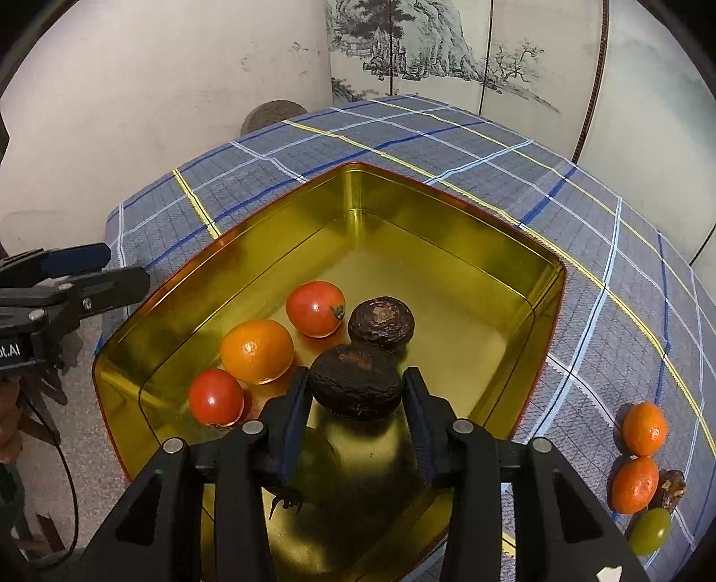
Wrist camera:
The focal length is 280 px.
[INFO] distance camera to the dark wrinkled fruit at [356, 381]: 10.0 cm
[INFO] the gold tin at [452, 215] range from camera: 17.1 cm
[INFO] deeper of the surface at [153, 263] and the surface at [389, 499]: the surface at [153, 263]
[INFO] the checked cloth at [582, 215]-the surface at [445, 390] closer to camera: the surface at [445, 390]
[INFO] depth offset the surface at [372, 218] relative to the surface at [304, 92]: -108.3 cm
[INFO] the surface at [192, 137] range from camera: 110.9 cm
